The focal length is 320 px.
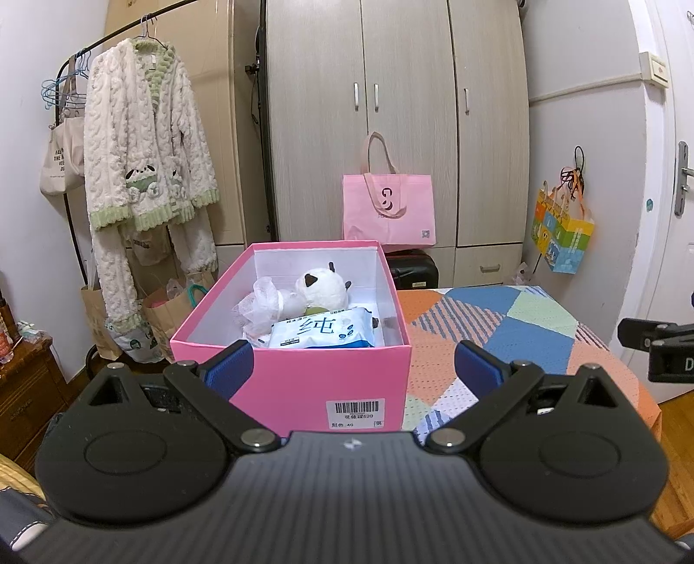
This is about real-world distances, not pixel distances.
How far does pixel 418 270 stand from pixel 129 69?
1.144 meters

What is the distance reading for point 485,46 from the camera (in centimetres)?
98.2

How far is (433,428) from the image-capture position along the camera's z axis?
0.283 meters

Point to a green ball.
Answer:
(317, 310)

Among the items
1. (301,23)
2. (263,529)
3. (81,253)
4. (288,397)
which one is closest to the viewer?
(263,529)

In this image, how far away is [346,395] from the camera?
25.3 cm

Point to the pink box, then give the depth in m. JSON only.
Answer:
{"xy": [304, 382], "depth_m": 0.248}

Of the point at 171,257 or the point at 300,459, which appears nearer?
the point at 300,459

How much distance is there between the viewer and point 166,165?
0.913 meters

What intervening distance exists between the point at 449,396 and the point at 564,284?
96.5 centimetres

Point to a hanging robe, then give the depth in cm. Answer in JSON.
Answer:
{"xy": [143, 174], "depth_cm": 79.4}

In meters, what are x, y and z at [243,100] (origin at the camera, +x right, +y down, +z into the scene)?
(-0.453, -0.710, 1.186)

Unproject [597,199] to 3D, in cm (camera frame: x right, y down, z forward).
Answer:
(77.1, -21.3, 77.7)

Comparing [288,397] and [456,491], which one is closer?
[456,491]

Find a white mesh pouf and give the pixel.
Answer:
(260, 304)

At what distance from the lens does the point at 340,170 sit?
112.9 centimetres

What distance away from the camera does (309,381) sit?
247mm

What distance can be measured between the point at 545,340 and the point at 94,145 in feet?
3.592

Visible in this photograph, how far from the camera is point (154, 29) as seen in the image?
3.079 ft

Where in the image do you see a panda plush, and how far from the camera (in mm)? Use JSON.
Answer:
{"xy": [323, 289], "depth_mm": 460}

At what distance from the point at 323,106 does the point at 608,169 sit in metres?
0.972

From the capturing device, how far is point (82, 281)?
110.3cm
